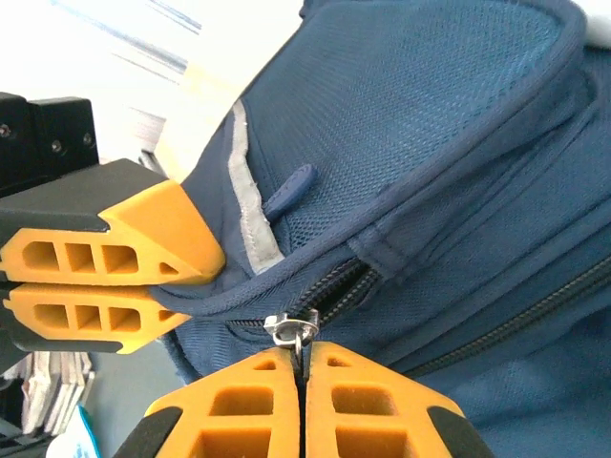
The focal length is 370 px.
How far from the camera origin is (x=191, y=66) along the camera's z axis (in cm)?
62.2

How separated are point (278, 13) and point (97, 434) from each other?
72.9 centimetres

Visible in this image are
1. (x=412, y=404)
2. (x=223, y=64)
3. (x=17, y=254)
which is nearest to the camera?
(x=412, y=404)

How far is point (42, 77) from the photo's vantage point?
570 mm

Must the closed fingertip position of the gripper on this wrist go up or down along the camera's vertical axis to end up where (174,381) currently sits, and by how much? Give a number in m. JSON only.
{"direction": "down", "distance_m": 0.161}

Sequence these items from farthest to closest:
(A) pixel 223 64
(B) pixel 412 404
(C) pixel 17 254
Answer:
(A) pixel 223 64 > (C) pixel 17 254 > (B) pixel 412 404

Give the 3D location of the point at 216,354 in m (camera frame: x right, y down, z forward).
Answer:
(-0.030, 0.042, 0.122)

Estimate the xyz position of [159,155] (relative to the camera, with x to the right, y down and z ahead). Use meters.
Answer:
(-0.262, -0.130, 0.661)

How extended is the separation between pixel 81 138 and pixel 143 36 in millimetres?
570

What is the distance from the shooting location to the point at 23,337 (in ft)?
0.373

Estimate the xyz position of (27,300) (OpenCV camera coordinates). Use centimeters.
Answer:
(-8.3, 2.1, 10.9)

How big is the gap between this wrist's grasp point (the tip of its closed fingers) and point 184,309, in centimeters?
4.0

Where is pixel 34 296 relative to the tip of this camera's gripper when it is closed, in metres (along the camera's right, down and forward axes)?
(-0.081, -0.016, 0.015)

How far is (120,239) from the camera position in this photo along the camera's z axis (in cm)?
10.5

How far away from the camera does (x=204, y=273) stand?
0.116 meters

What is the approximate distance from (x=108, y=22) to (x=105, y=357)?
22.75 inches

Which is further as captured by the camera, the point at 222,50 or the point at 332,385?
the point at 222,50

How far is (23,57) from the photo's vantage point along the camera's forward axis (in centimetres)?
54.6

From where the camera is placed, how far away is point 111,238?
0.105m

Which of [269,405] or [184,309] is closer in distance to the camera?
[269,405]

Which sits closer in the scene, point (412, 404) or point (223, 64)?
point (412, 404)

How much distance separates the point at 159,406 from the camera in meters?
0.063

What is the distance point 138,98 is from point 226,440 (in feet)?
2.339

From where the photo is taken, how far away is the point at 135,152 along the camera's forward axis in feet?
2.288

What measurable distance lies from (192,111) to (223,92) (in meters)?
0.095

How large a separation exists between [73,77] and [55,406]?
0.579 m

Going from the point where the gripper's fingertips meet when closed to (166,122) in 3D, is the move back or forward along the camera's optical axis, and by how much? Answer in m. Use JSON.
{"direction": "forward", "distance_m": 0.569}
